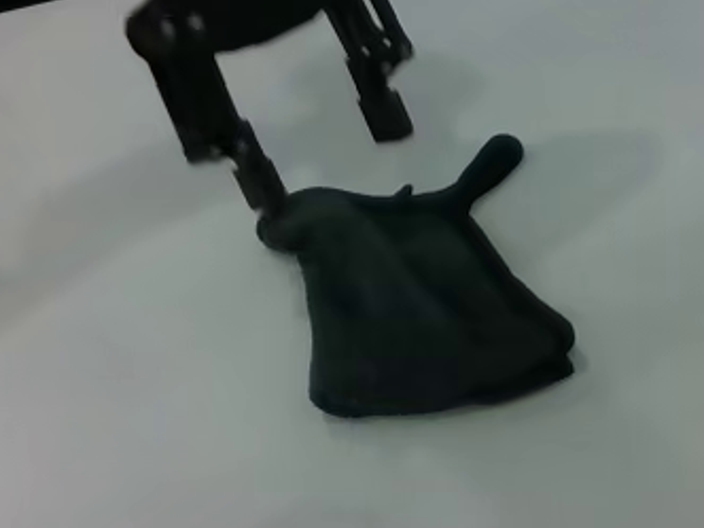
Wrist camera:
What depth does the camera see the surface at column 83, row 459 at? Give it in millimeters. 456 millimeters
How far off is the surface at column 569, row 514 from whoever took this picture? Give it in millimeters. 400 millimeters
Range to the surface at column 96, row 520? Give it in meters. 0.434 meters
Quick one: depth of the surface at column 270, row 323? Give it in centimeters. 49.3 centimeters
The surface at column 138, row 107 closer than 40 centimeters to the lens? No
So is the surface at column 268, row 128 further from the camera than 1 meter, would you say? No
